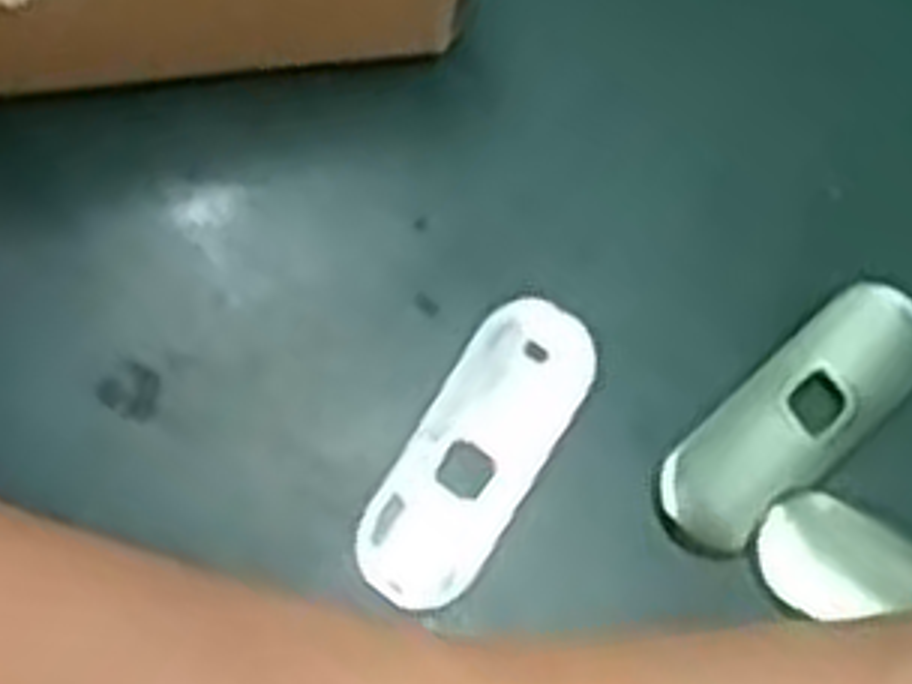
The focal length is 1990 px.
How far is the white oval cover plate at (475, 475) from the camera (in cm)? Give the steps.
Edges: (563, 308), (386, 601)
Actual span ~ 5.0 cm
Span in the image = sqrt((563 - 386)**2 + (601 - 308)**2) = 342 px
Depth = focal length * actual span / span in the image = 1990 * 5.0 / 342 = 29.1 cm
